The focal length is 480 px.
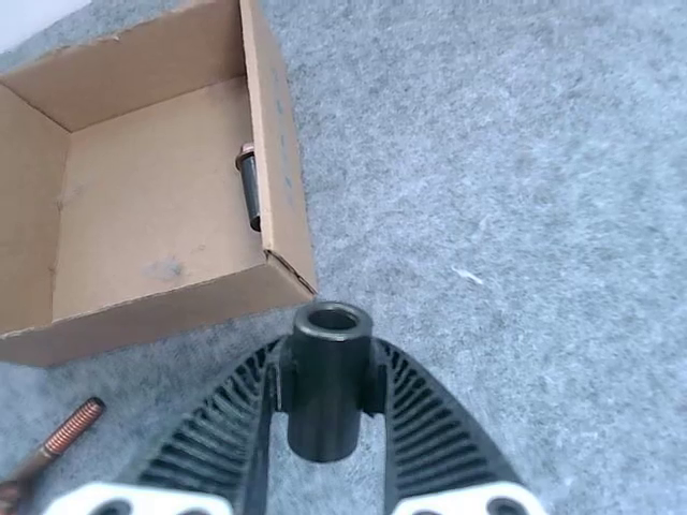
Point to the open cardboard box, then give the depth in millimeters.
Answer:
(281, 161), 215 millimeters

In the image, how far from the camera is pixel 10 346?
0.676 ft

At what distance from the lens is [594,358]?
0.600 feet

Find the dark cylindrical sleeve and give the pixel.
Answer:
(324, 392)

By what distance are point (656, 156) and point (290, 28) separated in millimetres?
210

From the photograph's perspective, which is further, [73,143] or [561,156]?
[73,143]

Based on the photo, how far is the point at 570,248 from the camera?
20.1cm

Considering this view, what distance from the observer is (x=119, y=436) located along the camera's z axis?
221 millimetres

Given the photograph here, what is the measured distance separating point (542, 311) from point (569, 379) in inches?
1.07

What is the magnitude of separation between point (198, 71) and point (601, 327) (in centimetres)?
24.5

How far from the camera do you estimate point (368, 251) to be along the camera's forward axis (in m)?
0.22

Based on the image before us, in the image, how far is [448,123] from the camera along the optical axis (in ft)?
0.78

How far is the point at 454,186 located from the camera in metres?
0.23

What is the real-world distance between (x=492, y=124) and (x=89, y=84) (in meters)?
0.22

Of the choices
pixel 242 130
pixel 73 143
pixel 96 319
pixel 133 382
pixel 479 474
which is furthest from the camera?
pixel 73 143

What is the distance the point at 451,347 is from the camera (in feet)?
0.65

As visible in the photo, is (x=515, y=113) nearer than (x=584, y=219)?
No

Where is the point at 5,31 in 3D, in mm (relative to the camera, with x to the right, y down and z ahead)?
(-257, -166, 351)

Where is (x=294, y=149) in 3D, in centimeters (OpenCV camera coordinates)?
(-3.1, -5.5, 24.4)
